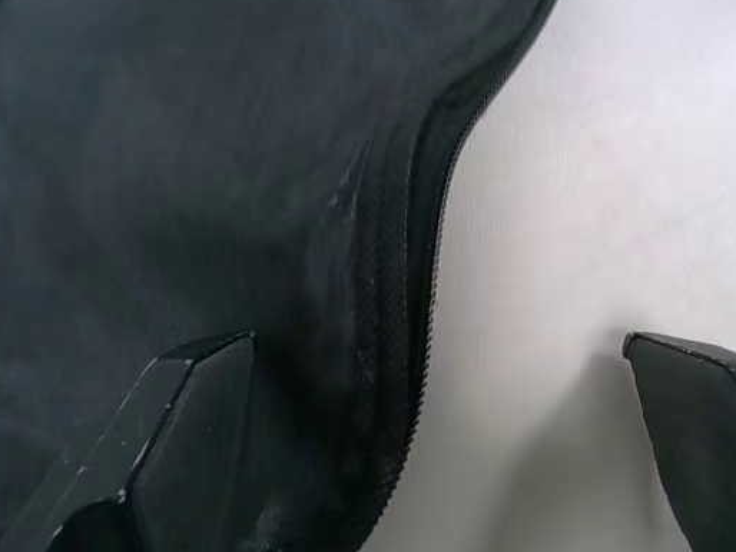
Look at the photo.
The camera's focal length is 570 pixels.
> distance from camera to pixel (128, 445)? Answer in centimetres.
Approx. 6.4 centimetres.
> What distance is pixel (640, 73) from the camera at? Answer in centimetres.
Approx. 13.3 centimetres.
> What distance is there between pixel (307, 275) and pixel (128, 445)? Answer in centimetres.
Approx. 5.2 centimetres.
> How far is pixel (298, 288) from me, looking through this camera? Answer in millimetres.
Approx. 109 millimetres.
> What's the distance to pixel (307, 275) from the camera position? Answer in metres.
Approx. 0.110 metres.
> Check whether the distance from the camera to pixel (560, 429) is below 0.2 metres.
Yes.
